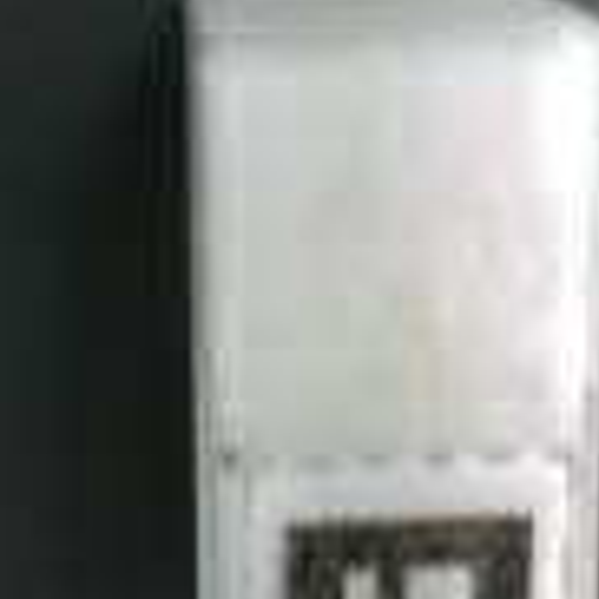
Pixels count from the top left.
[request] What's the distance to the point at x=154, y=273 from the camera position in inches? Tell me briefly.
[reply] Maybe 4.2 in.
[request] Length of the straight line joining the point at x=154, y=273 and the point at x=102, y=154 in inches? Tell me briefly.
[reply] roughly 0.3 in
[request] Is the point at x=549, y=404 less than 1.3 in from the camera? Answer yes or no.
[reply] no
[request] I want to know how far the point at x=121, y=391 is from the camera. [inches] Answer in a sentence.
[reply] It's 4.3 in away.
[request] How big is the depth gap between the point at x=102, y=154 and the point at x=391, y=332 in inches? Tell me briefly.
[reply] 0.9 in behind.
[request] Checking: how far is the point at x=483, y=207 from my camera right now in inches? Tell me briefly.
[reply] 3.2 in or so.
[request] Estimate the camera's range to the point at x=562, y=477. [inches] Answer in a sentence.
[reply] The camera is 3.3 in from the point at x=562, y=477.
